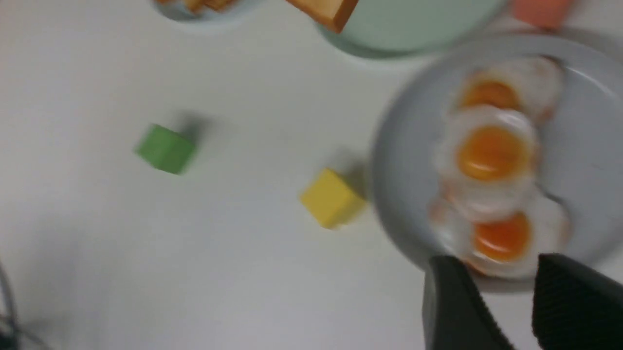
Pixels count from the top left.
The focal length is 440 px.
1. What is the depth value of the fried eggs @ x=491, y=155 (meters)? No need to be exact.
0.31 m
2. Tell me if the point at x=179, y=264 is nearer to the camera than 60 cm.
yes
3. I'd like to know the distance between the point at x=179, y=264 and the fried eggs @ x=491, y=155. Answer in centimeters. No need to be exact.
29 cm
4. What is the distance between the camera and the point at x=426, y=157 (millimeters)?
346 mm
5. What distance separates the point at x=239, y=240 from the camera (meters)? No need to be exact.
0.40 m
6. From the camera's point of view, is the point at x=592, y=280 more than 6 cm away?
yes
